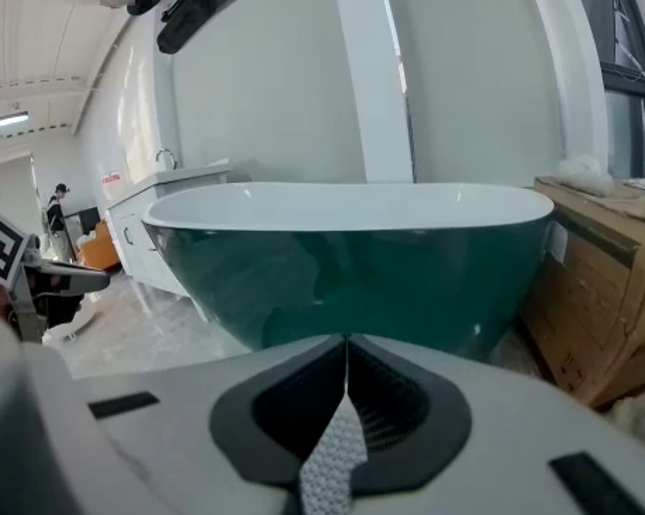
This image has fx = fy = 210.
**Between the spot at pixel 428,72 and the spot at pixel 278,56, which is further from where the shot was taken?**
spot at pixel 278,56

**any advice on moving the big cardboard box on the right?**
clear off the things lying on top first, then support it from underneath so it doesn't tear.

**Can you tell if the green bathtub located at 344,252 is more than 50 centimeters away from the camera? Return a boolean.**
False

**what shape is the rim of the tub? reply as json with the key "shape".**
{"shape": "oval"}

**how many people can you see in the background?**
there's one person in the background, wearing dark clothes and a cap.

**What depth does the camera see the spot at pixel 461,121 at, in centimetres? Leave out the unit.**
73.1

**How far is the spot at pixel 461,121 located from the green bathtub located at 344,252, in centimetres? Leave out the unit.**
92.5

